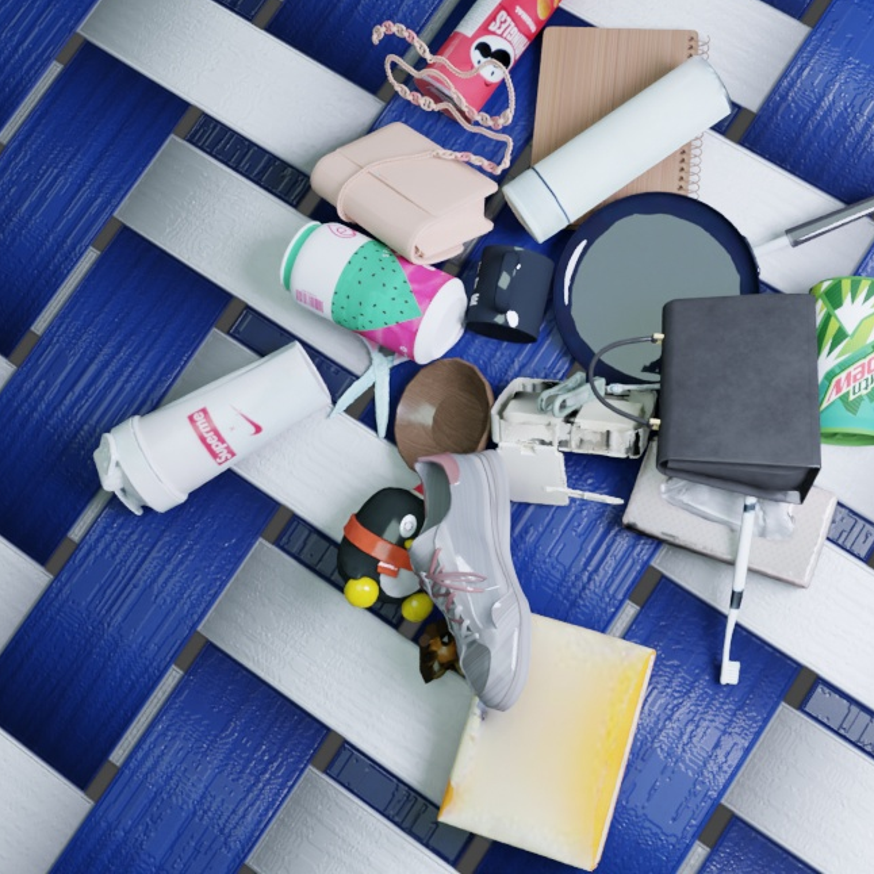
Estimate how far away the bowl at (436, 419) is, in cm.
118.3
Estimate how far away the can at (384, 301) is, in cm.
118.6
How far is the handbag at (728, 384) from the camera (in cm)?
109.4
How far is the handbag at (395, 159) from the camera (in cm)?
116.4
